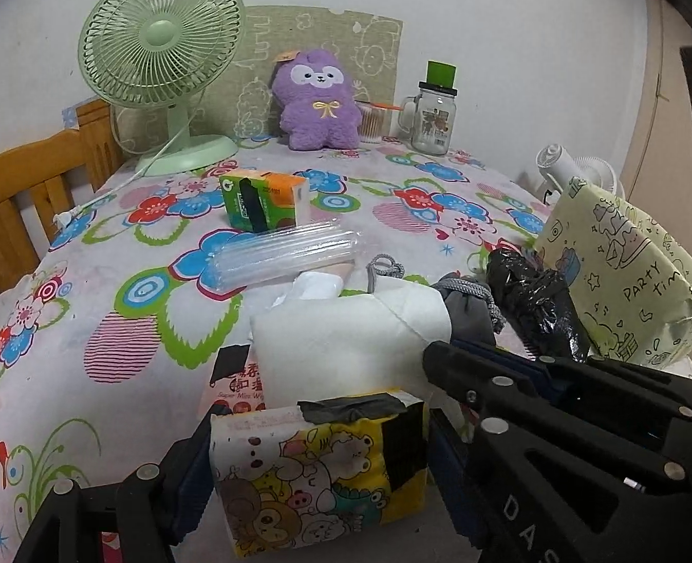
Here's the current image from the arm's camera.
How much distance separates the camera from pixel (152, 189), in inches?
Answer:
Depth: 13.5 inches.
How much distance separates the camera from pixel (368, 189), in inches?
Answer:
Depth: 14.2 inches.
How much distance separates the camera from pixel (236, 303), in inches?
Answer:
Depth: 7.6 inches.
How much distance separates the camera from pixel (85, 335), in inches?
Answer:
Depth: 6.1 inches.
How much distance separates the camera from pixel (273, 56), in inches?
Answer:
Depth: 19.0 inches.
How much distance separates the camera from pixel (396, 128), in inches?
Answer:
Depth: 24.5 inches.
